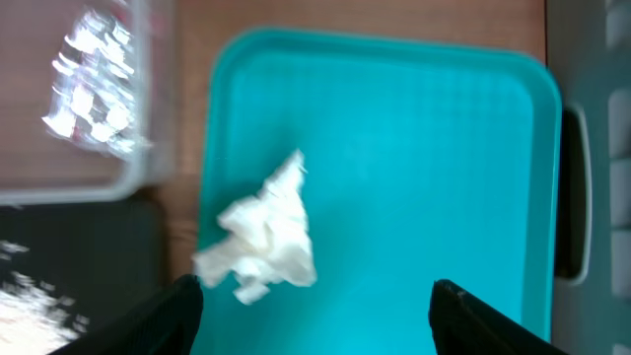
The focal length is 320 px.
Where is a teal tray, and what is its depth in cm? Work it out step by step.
Pixel: (421, 122)
Endpoints: (202, 190), (555, 208)
Size in the image = sqrt((555 - 202)^2 + (208 - 190)^2) = 353 px
Real size: about 30.4 cm
Depth = focal length * real size / size in the image = 320 * 30.4 / 353 = 27.6 cm
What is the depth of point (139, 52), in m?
0.178
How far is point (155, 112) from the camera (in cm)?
27.2
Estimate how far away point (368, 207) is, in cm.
28.1
